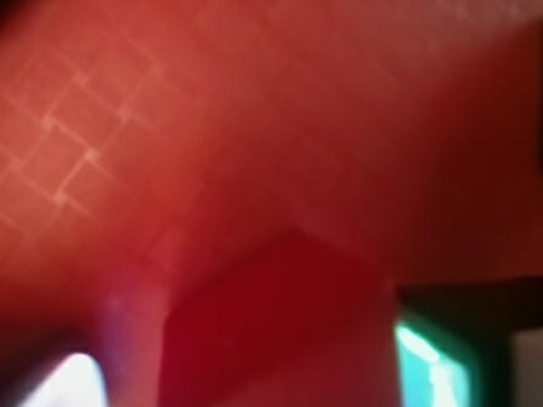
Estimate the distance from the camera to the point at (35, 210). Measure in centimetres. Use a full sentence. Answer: The distance from the camera to the point at (35, 210) is 6.0 centimetres.
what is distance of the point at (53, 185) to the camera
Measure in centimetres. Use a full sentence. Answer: From the lens, the point at (53, 185) is about 6.1 centimetres away.
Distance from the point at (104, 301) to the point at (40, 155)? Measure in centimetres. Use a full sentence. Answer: Taking depth into account, the point at (40, 155) and the point at (104, 301) are 2.6 centimetres apart.
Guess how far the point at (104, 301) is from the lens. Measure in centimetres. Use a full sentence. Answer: The depth of the point at (104, 301) is 6.4 centimetres.
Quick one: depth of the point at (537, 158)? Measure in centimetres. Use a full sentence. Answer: The photo places the point at (537, 158) at a depth of 7.8 centimetres.
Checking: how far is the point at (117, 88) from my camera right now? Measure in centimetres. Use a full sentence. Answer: The point at (117, 88) is at a depth of 6.1 centimetres.
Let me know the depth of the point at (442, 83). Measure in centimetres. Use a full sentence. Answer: From the lens, the point at (442, 83) is about 7.2 centimetres away.
